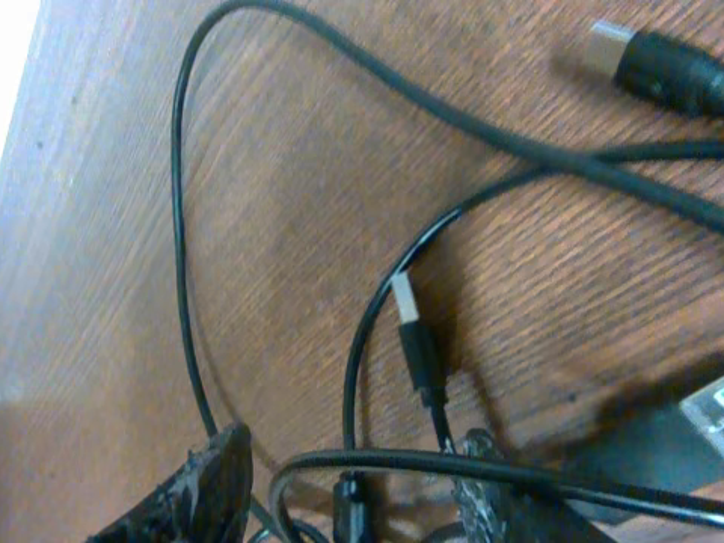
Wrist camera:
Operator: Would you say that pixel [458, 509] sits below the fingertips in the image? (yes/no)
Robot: Yes.
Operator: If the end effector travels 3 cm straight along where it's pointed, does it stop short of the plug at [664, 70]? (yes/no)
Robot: no
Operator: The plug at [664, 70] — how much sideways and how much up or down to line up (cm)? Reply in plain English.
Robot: Shift it 5.1 cm right and 6.8 cm up.
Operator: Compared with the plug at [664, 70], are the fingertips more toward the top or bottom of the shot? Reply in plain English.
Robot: The fingertips are closer to the bottom edge than the plug at [664, 70].
